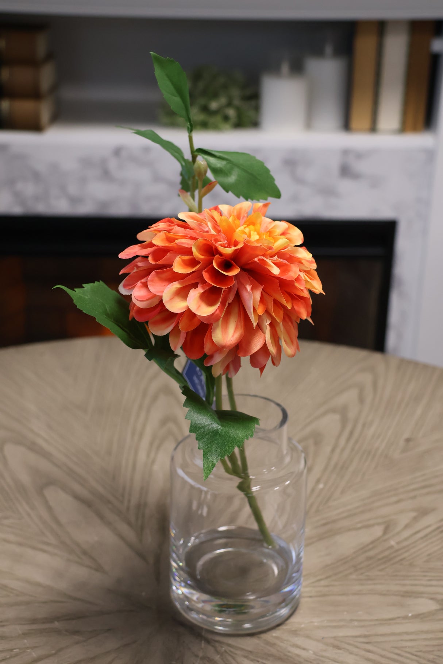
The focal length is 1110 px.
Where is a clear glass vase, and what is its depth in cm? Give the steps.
Location: (238, 530)
Edges: (224, 631), (258, 396)
Size in pixels = sqrt((258 - 224)^2 + (631 - 396)^2) = 237 px
Physical size ≈ 19.5 cm
Distance from the camera = focal length * physical size / size in pixels = 1110 * 19.5 / 237 = 91.3 cm
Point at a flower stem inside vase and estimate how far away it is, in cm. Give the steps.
Location: (242, 465)
Edges: (216, 377), (268, 546)
Size in pixels = sqrt((268 - 216)^2 + (546 - 377)^2) = 177 px
Physical size ≈ 14.1 cm
Distance from the camera = focal length * physical size / size in pixels = 1110 * 14.1 / 177 = 88.4 cm
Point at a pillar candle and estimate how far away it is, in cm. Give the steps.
Location: (327, 92)
Edges: (326, 55), (327, 130)
Size in pixels = sqrt((327 - 326)^2 + (130 - 55)^2) = 75 px
Physical size ≈ 14.1 cm
Distance from the camera = focal length * physical size / size in pixels = 1110 * 14.1 / 75 = 208.7 cm
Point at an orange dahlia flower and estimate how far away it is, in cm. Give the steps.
Location: (223, 284)
Edges: (123, 268), (309, 302)
Size in pixels = sqrt((309 - 123)^2 + (302 - 268)^2) = 189 px
Physical size ≈ 13.2 cm
Distance from the camera = focal length * physical size / size in pixels = 1110 * 13.2 / 189 = 77.5 cm
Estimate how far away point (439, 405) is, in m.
1.230
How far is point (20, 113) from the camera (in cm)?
201.1
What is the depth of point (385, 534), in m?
1.009
